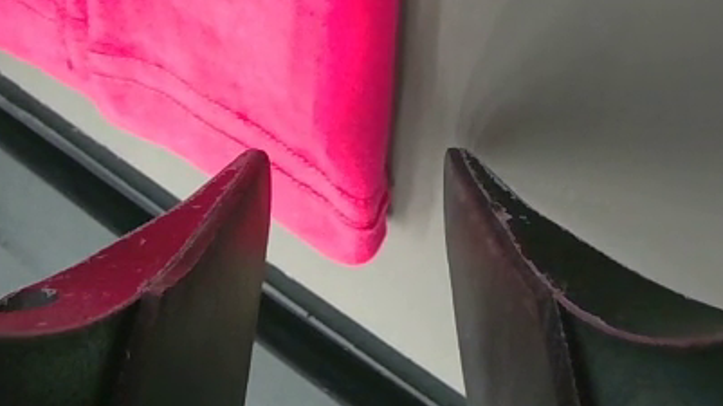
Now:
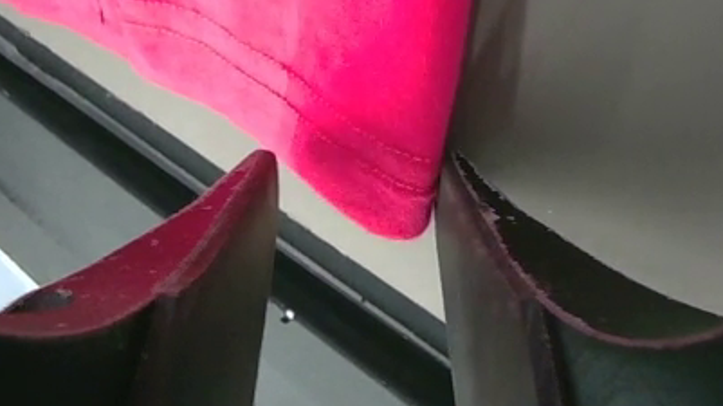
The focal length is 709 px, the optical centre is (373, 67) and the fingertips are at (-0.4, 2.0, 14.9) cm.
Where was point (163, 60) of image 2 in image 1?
[128, 108]
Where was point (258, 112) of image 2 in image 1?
[217, 155]
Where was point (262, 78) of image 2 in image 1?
[219, 125]
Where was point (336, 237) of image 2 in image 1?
[285, 261]
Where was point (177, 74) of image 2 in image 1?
[141, 121]
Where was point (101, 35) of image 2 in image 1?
[69, 78]
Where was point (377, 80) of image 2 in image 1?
[320, 135]
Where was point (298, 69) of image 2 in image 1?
[254, 118]
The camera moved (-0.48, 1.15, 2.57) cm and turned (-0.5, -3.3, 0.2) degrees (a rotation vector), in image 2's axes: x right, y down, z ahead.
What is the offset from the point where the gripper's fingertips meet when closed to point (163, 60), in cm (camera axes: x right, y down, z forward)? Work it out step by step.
Same point in image 1: (128, 108)
Lens distortion: small
Corrected for the turn = (128, 108) rotated by (0.5, 3.3, -0.2) degrees = (173, 102)
Parallax in y = 102 - 60 = 42 px
Pixels from centre = 102 - 67 = 35 px
Depth = (focal length * move down - pixels from centre * move ahead) / parallax = (709 * 1.15 - 35 * 2.57) / 42 = (815.35 - 89.95) / 42 = 725.4 / 42 = 17.3 cm
Right of the camera = (x - centre x) * depth / focal length = (163 - 373) * 17.3 / 709 = -5.1 cm
Down from the camera = (y - centre y) * depth / focal length = (60 - 67) * 17.3 / 709 = -0.2 cm
From the fingertips = (right, down, depth) - fingertips = (-5.1, -0.2, 17.3) - (-0.4, 2.0, 14.9) = (-4.7, -2.2, 2.4) cm
Is that point where the fingertips would close? no
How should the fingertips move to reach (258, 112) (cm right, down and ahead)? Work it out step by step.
Same point in image 1: (217, 155)
Lens distortion: small
Corrected for the turn = (217, 155) rotated by (0.5, 3.3, -0.2) degrees = (260, 148)
Parallax in y = 148 - 112 = 36 px
Pixels from centre = 148 - 67 = 81 px
Depth = (focal length * move down - pixels from centre * move ahead) / parallax = (709 * 1.15 - 81 * 2.57) / 36 = (815.35 - 208.17) / 36 = 607.18 / 36 = 16.9 cm
Right of the camera = (x - centre x) * depth / focal length = (258 - 373) * 16.9 / 709 = -2.7 cm
Down from the camera = (y - centre y) * depth / focal length = (112 - 67) * 16.9 / 709 = 1.1 cm
From the fingertips = (right, down, depth) - fingertips = (-2.7, 1.1, 16.9) - (-0.4, 2.0, 14.9) = (-2.3, -0.9, 2.0) cm
Is that point where the fingertips would close? no
